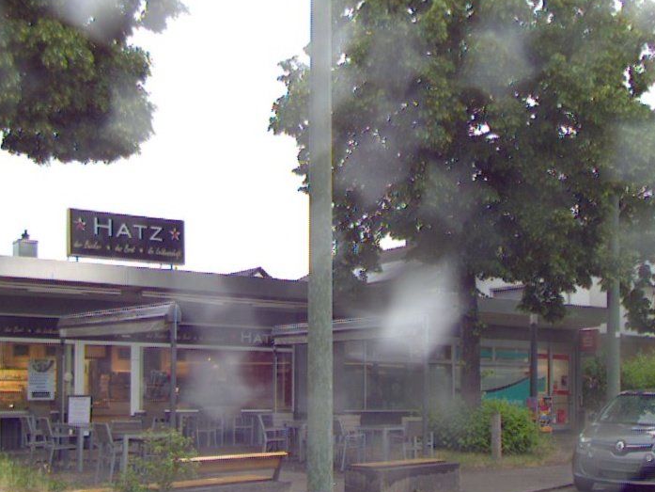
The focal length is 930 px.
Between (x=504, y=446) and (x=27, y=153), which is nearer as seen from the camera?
(x=27, y=153)

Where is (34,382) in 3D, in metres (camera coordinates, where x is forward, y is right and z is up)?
(20.16, -6.58, -2.92)

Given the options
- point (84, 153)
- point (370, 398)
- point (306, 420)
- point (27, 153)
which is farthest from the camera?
point (370, 398)

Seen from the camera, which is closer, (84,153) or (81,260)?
(84,153)

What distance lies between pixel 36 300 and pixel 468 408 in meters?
9.73

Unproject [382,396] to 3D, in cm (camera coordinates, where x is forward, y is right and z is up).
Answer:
(2603, 154, -410)

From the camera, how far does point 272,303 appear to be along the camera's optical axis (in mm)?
23843

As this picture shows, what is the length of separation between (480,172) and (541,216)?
186 centimetres

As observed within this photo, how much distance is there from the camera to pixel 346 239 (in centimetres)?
2010

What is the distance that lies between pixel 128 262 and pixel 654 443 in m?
11.4

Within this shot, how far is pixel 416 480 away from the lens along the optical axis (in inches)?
504

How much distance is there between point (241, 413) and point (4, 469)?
10359mm

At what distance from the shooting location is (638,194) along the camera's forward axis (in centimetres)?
2650

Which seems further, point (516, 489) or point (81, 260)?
point (81, 260)

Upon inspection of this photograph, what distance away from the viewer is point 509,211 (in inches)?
787

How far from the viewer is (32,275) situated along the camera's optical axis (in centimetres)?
1911

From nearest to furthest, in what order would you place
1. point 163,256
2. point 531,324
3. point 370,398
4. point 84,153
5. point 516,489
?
1. point 516,489
2. point 84,153
3. point 163,256
4. point 370,398
5. point 531,324

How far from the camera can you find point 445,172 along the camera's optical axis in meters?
20.1

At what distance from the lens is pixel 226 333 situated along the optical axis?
23127 millimetres

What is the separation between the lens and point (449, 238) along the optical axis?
792 inches

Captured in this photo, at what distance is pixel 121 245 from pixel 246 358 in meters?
6.69

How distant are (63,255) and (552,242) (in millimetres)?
10437

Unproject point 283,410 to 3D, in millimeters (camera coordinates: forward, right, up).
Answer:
(19861, -967, -3431)
